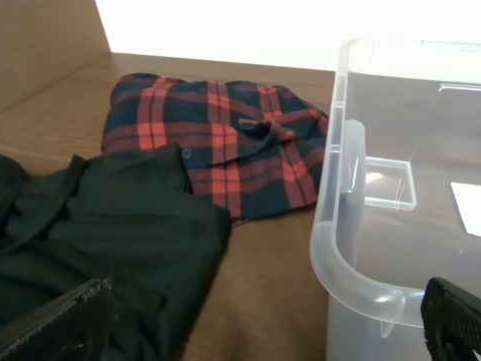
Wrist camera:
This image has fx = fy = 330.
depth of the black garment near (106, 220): 0.266 m
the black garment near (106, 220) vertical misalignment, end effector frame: 0.073 m down
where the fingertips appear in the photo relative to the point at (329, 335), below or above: above
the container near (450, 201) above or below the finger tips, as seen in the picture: above
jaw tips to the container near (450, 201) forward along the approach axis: 0.211 m
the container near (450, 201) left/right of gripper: right
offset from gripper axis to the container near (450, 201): 0.188 m right; 0.088 m down
